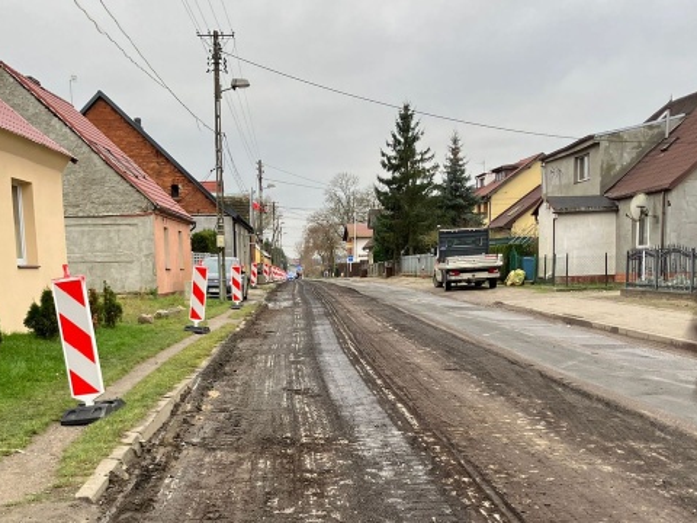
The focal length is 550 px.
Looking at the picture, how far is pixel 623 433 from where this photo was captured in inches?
193

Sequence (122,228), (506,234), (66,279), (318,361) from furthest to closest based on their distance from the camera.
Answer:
(506,234), (122,228), (318,361), (66,279)

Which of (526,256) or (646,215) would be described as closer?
(646,215)

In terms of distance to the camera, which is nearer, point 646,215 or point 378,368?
point 378,368

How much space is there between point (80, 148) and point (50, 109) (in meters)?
1.67

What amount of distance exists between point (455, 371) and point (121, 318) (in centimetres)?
830

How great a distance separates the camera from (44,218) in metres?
11.3

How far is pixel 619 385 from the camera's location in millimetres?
6759

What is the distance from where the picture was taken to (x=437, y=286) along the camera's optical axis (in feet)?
94.2

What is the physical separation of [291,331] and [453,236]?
16.6 metres

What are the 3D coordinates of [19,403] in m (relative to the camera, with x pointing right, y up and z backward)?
(-3.61, -1.55, -5.80)

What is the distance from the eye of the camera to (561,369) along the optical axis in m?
7.70

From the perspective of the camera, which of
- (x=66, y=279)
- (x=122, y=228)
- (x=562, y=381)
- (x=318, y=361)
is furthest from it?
(x=122, y=228)

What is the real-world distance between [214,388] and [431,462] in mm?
3590

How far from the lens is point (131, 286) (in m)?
19.9

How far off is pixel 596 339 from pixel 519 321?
2926 millimetres

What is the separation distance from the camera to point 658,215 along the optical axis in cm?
2216

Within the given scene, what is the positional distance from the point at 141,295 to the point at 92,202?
13.4ft

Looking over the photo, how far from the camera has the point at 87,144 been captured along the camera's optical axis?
1972 centimetres

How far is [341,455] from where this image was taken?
14.4 ft

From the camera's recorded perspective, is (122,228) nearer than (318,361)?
No

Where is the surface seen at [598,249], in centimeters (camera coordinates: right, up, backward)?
(1103, 55, -2496)

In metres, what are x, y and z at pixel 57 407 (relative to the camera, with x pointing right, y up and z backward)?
(-3.10, -1.55, -5.65)
